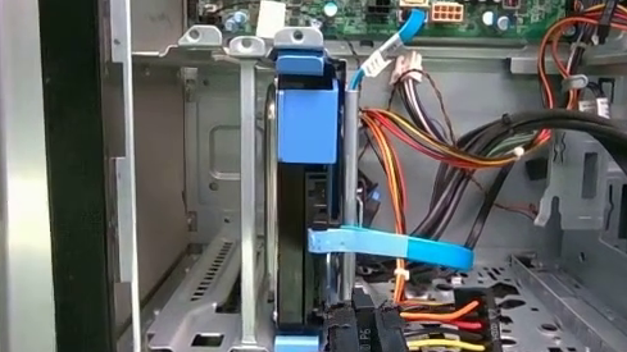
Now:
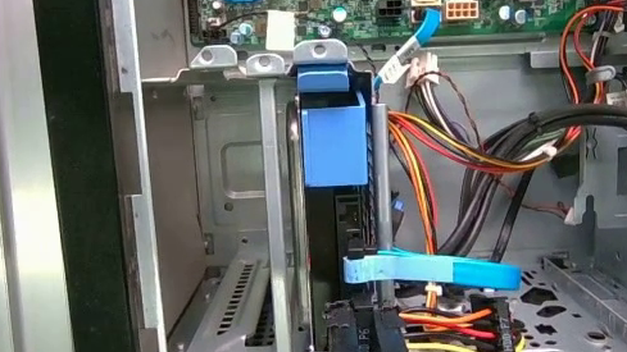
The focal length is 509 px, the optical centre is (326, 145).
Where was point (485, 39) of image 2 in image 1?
[468, 42]
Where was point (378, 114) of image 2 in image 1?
[350, 99]
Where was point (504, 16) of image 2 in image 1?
[487, 21]
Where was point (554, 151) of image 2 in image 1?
[522, 151]
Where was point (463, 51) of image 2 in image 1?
[447, 53]
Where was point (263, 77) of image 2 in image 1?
[244, 58]
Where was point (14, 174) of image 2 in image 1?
[10, 142]
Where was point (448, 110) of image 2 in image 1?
[427, 107]
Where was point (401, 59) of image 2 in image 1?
[384, 54]
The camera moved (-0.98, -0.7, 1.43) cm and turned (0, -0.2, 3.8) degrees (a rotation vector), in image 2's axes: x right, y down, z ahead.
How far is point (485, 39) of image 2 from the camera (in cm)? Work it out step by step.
Same point in image 1: (468, 42)
Lens distortion: small
Corrected for the turn = (468, 42) rotated by (0, 0.2, -3.8) degrees = (463, 33)
Parallax in x = 463 - 485 = -22 px
Pixels from centre = 463 - 326 = 137 px
Depth = (focal length * move right - pixels from centre * move ahead) / parallax = (509 * (-0.98) - 137 * 1.43) / (-22) = (-498.82 - 195.91) / (-22) = -694.73 / (-22) = 31.6 cm
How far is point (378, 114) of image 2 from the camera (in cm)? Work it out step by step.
Same point in image 1: (350, 99)
Lens distortion: small
Corrected for the turn = (350, 99) rotated by (0, 0.2, -3.8) degrees = (349, 97)
Parallax in x = 349 - 378 = -29 px
Pixels from centre = 349 - 326 = 23 px
Depth = (focal length * move right - pixels from centre * move ahead) / parallax = (509 * (-0.98) - 23 * 1.43) / (-29) = (-498.82 - 32.89) / (-29) = -531.71 / (-29) = 18.3 cm
